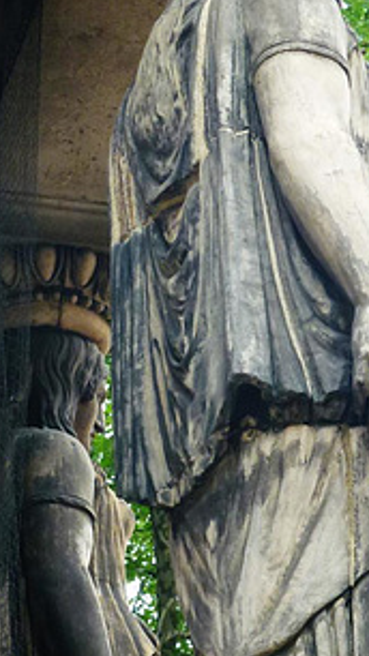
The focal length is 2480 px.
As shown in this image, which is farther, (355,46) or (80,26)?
(80,26)

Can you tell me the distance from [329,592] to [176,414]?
0.73 m

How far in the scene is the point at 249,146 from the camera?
6506 millimetres

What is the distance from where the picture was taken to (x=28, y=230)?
900cm

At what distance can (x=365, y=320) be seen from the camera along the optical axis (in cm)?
605

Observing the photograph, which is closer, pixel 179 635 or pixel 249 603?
pixel 249 603

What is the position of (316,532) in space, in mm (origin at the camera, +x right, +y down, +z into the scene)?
(321, 498, 6009)

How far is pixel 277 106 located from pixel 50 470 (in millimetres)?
2513

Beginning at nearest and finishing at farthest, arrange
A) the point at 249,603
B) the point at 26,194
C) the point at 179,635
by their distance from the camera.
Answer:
1. the point at 249,603
2. the point at 26,194
3. the point at 179,635

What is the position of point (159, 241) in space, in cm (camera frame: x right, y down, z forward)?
(-7, -24, 680)

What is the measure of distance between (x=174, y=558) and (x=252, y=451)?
1.27 feet

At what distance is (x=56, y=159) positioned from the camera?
944 cm

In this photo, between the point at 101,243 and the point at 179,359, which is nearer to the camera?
the point at 179,359

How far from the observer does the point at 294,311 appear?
6206 millimetres

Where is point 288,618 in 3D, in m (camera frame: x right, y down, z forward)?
(0.25, 0.69, 5.91)

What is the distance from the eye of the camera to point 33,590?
27.2ft

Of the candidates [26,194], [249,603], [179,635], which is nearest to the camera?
[249,603]

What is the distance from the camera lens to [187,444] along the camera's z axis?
248 inches

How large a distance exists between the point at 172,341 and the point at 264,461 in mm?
563

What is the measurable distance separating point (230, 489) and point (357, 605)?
497 mm

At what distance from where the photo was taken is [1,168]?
8720 mm

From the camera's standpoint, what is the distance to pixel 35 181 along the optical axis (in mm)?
9102

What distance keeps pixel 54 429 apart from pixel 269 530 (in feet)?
9.70
